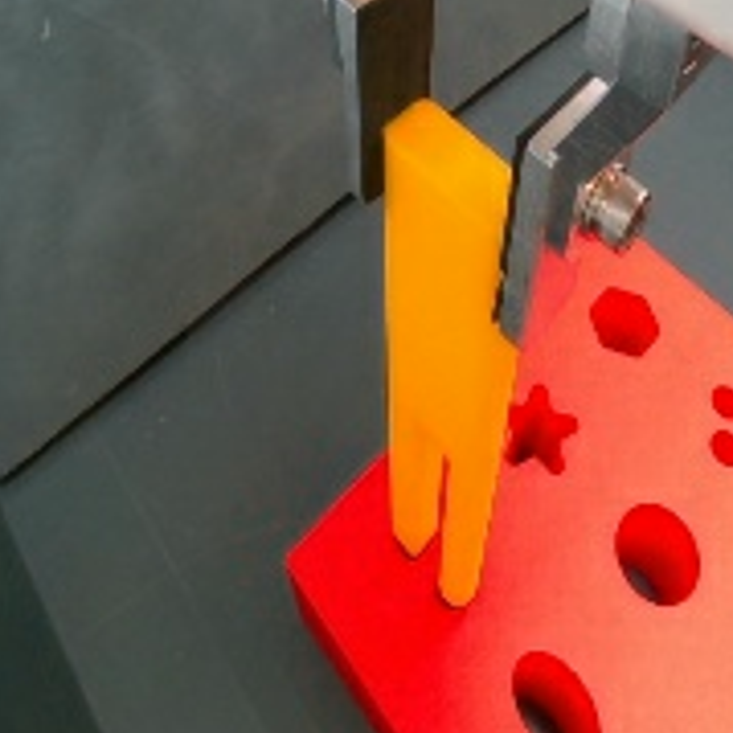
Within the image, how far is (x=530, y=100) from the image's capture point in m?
0.477

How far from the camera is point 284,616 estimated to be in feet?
1.032

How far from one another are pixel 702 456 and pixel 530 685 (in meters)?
0.111

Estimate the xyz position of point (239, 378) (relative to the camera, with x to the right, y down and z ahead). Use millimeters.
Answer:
(-73, 5, 378)

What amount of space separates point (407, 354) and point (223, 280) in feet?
0.769

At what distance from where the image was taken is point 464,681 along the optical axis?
248mm

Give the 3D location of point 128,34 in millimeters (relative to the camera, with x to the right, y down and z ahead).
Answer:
(-133, -140, 367)

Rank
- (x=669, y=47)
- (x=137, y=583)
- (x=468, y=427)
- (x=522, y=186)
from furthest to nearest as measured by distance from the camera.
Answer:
(x=137, y=583) → (x=468, y=427) → (x=522, y=186) → (x=669, y=47)

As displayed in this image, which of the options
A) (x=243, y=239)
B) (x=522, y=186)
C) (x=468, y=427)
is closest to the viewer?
(x=522, y=186)

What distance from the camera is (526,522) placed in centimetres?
27.6

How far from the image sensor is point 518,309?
5.00 inches

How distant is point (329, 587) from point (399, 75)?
0.173m

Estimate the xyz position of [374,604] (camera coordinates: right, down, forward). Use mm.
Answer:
(4, 73, 264)

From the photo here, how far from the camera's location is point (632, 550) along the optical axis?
299 millimetres

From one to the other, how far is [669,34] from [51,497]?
34.8 centimetres

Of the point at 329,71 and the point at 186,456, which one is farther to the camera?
the point at 329,71

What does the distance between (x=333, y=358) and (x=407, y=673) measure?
16.4cm

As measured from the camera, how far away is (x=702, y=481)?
278mm

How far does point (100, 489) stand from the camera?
352 millimetres

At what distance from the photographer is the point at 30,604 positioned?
31.6 centimetres

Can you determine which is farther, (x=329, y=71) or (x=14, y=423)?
(x=329, y=71)

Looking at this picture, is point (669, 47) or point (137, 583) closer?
point (669, 47)

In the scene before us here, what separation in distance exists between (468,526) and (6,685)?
7.51 inches
